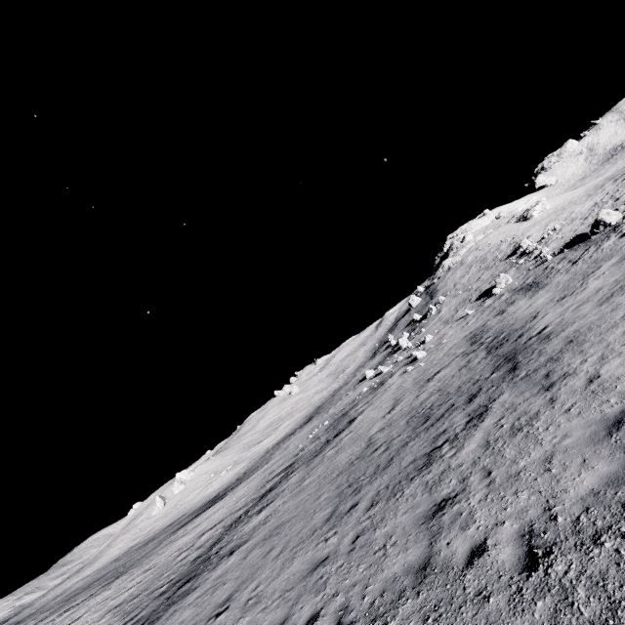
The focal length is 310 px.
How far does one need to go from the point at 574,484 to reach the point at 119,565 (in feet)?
152

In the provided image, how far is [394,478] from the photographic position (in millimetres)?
10789

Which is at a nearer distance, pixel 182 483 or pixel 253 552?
pixel 253 552

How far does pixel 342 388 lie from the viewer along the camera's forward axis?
210 ft

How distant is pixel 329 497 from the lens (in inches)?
515

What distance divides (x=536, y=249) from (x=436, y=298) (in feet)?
88.9

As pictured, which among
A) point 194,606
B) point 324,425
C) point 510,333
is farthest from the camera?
point 324,425

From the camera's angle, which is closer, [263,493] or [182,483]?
[263,493]

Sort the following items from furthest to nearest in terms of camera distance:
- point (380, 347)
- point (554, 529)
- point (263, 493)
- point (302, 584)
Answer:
point (380, 347), point (263, 493), point (302, 584), point (554, 529)

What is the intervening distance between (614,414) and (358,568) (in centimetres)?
672

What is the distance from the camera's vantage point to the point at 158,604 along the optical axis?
14.8 m

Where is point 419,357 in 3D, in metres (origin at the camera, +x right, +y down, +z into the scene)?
(10.50, 4.46, 30.67)

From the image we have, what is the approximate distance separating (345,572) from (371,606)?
5.63 ft

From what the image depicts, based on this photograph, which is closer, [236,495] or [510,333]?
[510,333]

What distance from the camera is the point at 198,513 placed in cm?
3597

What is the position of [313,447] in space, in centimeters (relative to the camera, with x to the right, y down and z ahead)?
(12, 1107, 2558)

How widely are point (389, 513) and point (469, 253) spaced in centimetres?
7777

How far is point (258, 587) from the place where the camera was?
10039 mm

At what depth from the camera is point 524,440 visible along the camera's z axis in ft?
25.7

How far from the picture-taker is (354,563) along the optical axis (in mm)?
7855

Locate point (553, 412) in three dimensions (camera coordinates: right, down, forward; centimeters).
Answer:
(628, 261, 816)

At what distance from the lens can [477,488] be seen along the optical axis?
7.38 m

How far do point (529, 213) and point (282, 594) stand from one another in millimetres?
83921
